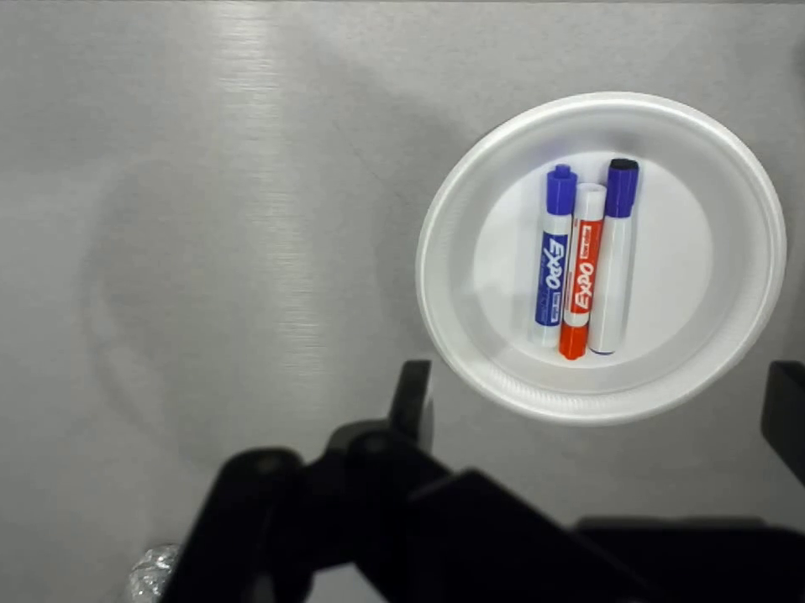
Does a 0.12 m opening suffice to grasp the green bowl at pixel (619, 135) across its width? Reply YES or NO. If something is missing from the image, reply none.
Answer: none
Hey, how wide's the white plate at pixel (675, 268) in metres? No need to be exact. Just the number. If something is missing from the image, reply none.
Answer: 0.22
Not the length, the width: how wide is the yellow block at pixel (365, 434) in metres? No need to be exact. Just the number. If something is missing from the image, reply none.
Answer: none
